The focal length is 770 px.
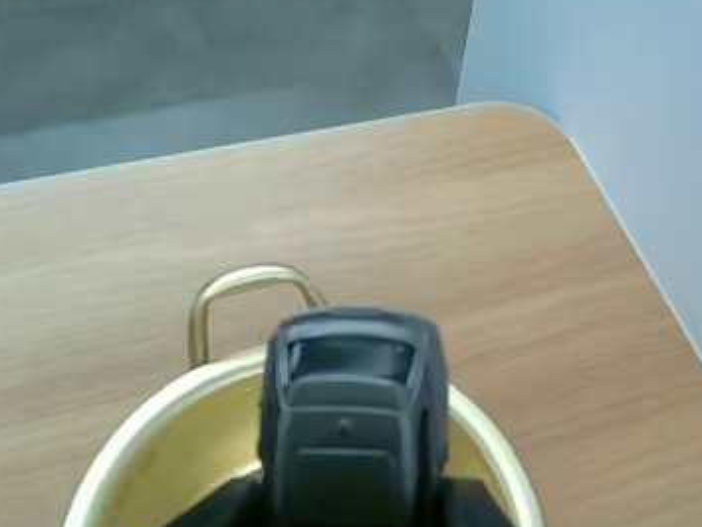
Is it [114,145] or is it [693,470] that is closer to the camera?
[693,470]

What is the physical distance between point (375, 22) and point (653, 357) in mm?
1260

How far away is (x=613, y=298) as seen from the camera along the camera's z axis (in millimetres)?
395

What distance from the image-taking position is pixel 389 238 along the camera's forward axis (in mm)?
412

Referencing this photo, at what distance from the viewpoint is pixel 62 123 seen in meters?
1.335

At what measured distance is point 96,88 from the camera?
4.547 feet

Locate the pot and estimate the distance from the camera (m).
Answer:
(197, 448), 0.284 m

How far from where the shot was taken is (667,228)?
40.6 cm

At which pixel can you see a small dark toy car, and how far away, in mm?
[351,502], 104 mm

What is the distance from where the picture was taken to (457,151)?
448 mm

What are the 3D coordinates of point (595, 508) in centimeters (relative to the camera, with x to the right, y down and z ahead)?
(11.0, 11.1, 33.2)

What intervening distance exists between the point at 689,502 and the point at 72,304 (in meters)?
0.306

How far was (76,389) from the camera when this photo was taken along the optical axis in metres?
0.359

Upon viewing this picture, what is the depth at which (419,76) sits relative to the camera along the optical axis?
1.440 m

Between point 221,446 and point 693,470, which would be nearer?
point 221,446

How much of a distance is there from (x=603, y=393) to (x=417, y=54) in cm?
120.3

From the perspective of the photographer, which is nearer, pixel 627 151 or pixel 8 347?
pixel 8 347

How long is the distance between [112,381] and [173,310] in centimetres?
4.5

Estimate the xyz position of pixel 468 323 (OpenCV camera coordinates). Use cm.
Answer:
(6.0, 3.1, 38.5)
